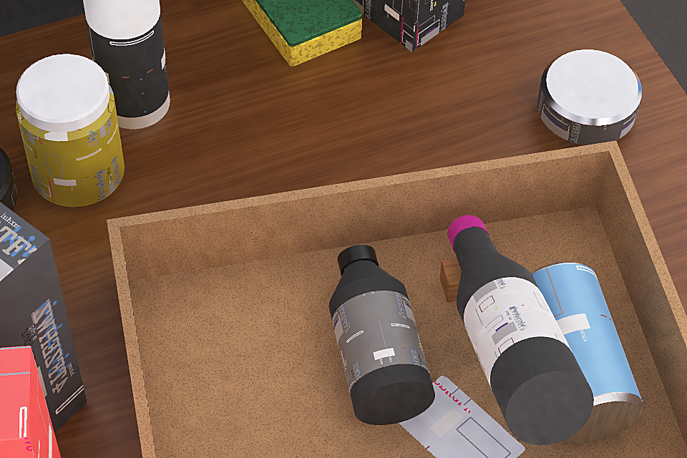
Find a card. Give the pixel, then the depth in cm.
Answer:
(460, 427), 115.8 cm

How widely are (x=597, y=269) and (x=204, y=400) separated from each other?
32.9cm

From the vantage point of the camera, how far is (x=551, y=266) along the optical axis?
3.824 feet

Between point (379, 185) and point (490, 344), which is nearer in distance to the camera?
point (490, 344)

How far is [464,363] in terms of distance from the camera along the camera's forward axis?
1.19m

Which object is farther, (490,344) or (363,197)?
(363,197)

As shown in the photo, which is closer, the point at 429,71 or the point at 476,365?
the point at 476,365

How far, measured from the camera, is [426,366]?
113.8 centimetres

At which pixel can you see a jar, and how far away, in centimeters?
(69, 130), 119.5 centimeters

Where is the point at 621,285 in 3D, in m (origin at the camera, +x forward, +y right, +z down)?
(1.236, 0.219, 0.044)

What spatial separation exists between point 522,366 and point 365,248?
0.700 ft

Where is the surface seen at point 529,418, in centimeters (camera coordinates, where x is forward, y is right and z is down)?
(102.9, 12.2, 12.5)

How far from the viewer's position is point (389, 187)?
1202 mm

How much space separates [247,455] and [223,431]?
0.03m

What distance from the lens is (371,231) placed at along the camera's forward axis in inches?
48.98

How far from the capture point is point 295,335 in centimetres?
120.3

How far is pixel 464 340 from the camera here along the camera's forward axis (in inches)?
47.36

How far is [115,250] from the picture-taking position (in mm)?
1158

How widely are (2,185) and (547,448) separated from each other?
0.47m
